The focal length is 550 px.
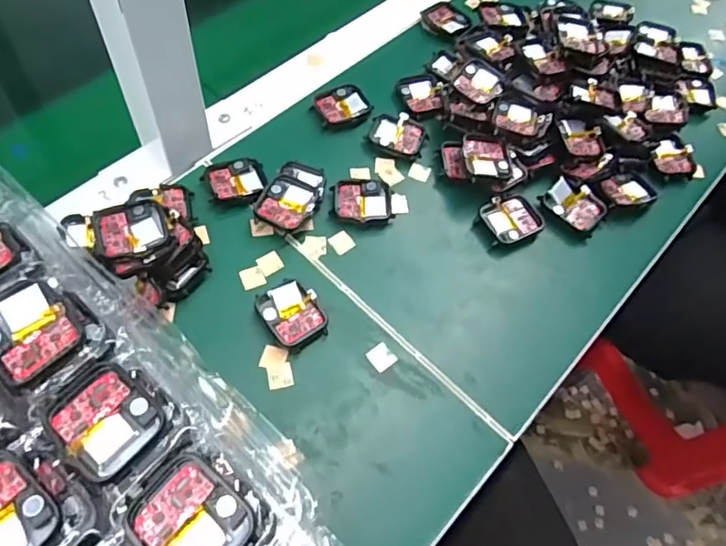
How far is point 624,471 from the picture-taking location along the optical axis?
111.5cm

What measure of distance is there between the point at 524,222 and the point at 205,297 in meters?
0.240

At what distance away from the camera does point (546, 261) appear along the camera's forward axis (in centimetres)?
42.1

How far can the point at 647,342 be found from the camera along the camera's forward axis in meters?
0.579

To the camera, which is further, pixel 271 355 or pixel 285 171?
pixel 285 171

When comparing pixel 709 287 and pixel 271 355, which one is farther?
pixel 709 287

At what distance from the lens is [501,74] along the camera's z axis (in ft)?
1.497

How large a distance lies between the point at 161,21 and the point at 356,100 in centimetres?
18.6

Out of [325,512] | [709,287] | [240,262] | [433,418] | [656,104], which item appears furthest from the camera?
[709,287]

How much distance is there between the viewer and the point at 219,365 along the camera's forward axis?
1.159ft

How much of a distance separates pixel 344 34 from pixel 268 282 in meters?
0.266

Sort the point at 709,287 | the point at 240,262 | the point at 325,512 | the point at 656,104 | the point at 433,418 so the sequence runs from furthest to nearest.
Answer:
the point at 709,287
the point at 656,104
the point at 240,262
the point at 433,418
the point at 325,512

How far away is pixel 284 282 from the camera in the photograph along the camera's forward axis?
14.93 inches

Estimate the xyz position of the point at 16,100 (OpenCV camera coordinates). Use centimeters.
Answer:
(-48.5, -24.2, 74.3)

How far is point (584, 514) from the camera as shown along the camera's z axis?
106.8cm

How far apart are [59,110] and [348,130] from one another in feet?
1.774

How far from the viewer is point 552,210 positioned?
0.430m

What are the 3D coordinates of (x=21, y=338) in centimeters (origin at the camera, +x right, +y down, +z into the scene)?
(-15.1, 2.9, 23.9)

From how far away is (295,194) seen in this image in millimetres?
403

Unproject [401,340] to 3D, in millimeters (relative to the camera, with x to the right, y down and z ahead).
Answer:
(25, 45, 374)

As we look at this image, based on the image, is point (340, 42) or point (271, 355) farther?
point (340, 42)

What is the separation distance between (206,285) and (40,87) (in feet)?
1.931

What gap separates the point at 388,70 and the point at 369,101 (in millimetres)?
47
